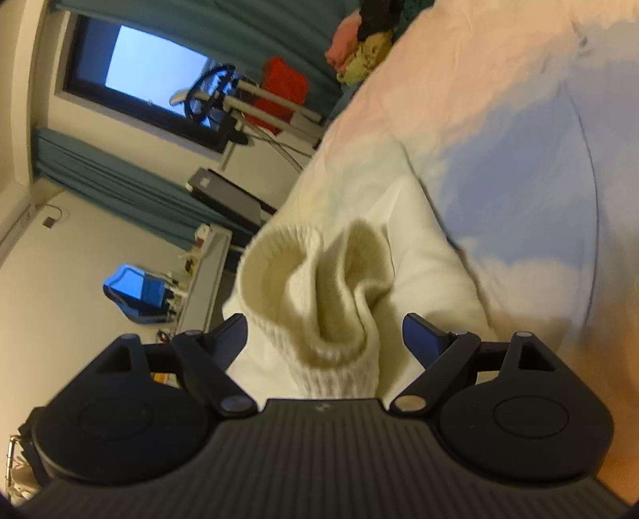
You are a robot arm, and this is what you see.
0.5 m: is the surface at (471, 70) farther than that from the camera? no
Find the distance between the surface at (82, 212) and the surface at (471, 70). about 2.55 m
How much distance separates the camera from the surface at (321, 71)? about 1.30 m
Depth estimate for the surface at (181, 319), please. about 1.39 m
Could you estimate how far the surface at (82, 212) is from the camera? about 1.73 m
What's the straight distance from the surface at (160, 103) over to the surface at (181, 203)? about 0.73 m
